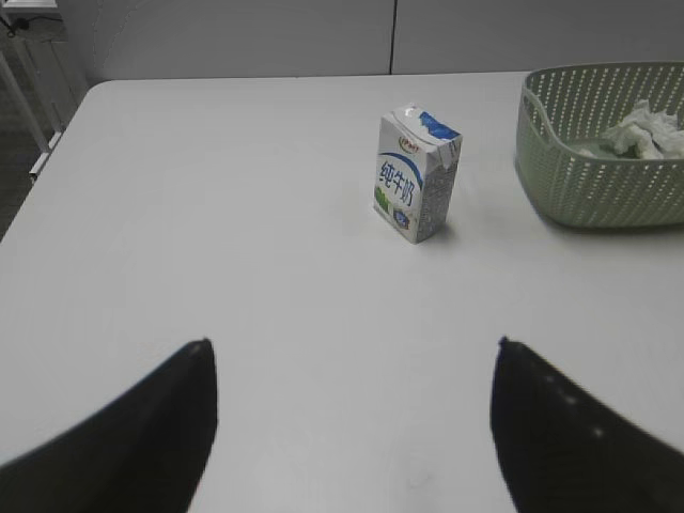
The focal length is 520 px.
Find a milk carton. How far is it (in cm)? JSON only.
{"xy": [419, 149], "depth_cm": 43.0}
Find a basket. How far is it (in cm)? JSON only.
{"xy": [571, 104], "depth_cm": 56.0}
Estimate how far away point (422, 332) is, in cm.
41.9
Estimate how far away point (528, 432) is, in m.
0.10
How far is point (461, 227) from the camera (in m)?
0.51
